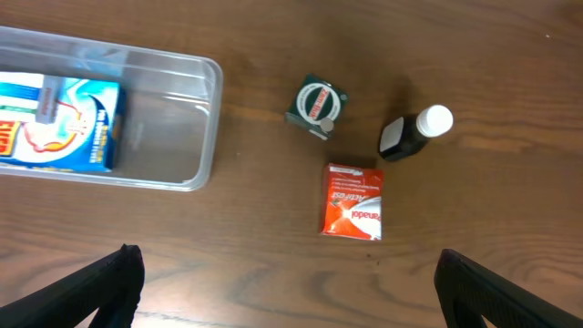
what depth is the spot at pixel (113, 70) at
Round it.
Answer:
32 cm
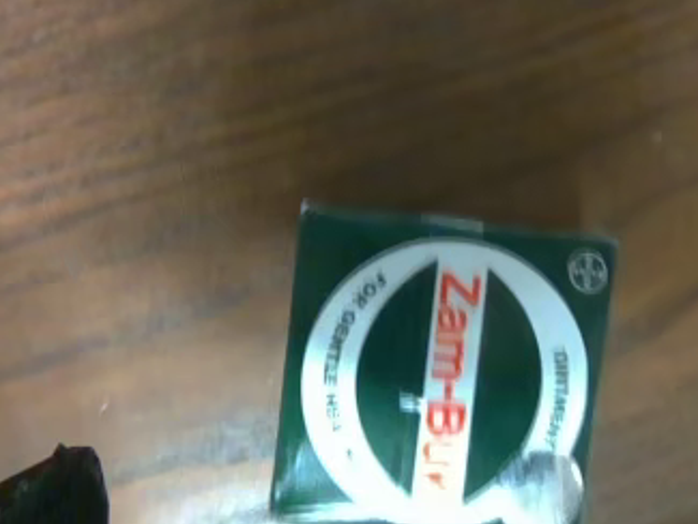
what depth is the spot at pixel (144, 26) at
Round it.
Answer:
16 cm
